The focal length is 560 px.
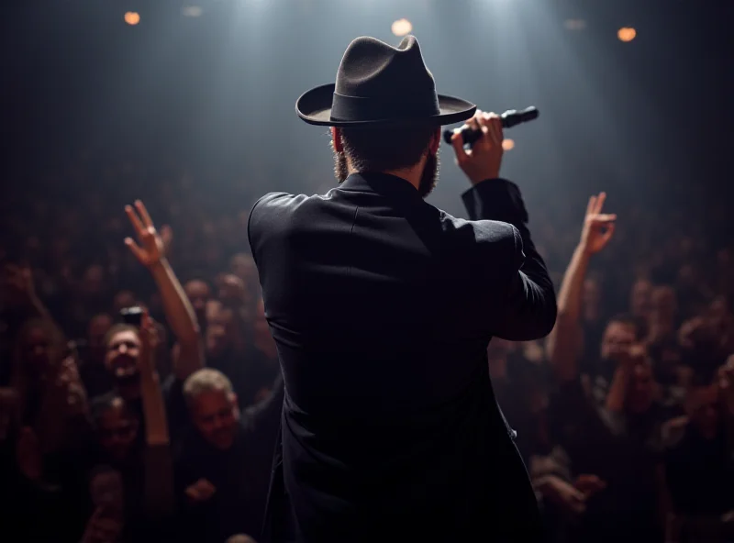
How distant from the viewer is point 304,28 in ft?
17.6

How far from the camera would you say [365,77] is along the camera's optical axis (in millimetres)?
811

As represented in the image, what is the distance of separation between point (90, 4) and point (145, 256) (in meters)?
3.06

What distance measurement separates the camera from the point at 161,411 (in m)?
2.27

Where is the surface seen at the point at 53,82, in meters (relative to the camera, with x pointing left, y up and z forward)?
(2.94, 1.78, 5.24)

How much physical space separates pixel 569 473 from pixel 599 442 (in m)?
0.19

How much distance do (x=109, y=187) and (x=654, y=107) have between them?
211 inches

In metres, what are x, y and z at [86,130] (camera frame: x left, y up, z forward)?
(2.67, 1.34, 5.32)

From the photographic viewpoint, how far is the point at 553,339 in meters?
2.50

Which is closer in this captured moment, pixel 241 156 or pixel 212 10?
pixel 212 10

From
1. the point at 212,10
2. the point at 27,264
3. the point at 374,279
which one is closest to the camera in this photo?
the point at 374,279

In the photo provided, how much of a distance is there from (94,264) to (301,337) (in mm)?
3412

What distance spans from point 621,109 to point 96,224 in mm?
5168

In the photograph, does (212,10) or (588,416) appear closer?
(588,416)

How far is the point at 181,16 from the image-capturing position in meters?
4.90

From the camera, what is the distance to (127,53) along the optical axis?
5090mm

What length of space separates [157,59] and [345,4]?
1.92m

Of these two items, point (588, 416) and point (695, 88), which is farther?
point (695, 88)

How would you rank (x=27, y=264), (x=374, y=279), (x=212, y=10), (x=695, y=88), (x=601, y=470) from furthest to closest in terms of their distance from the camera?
(x=695, y=88), (x=212, y=10), (x=27, y=264), (x=601, y=470), (x=374, y=279)

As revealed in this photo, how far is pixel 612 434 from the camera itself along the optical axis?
2.42 m

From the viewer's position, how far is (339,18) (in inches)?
210

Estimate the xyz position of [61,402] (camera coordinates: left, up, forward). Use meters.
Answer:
(1.28, -0.55, 2.35)

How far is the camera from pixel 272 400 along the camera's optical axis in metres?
2.03
